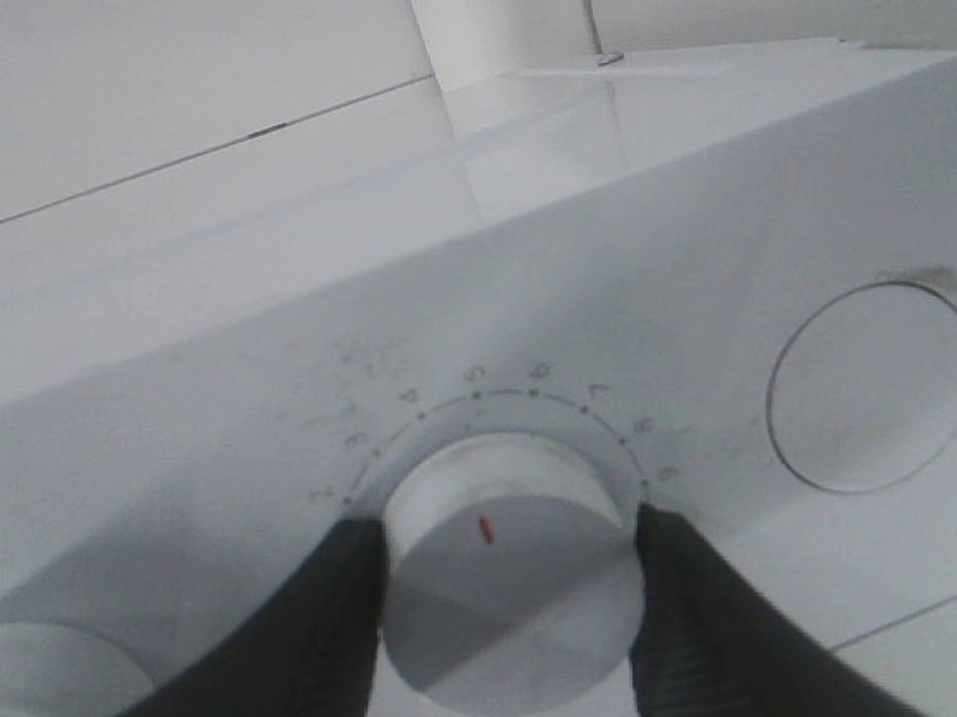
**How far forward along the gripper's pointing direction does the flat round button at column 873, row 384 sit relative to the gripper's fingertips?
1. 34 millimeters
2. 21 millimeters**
2. 21 millimeters

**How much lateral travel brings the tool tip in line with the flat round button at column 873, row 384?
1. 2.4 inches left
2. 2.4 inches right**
2. 2.4 inches right

